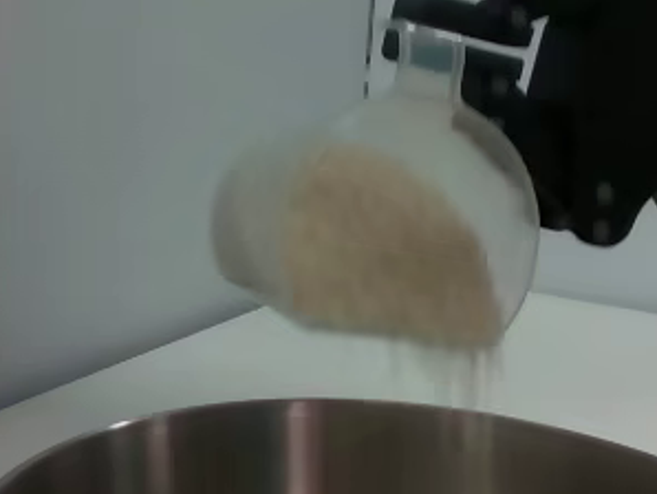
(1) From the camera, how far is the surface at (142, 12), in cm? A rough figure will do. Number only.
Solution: 73
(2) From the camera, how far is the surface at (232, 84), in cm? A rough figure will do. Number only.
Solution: 82
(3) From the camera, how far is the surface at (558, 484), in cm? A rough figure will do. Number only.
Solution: 43
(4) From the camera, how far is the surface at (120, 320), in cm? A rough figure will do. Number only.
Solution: 77
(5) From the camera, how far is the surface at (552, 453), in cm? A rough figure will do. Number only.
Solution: 43
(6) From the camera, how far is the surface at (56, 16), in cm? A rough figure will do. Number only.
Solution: 67
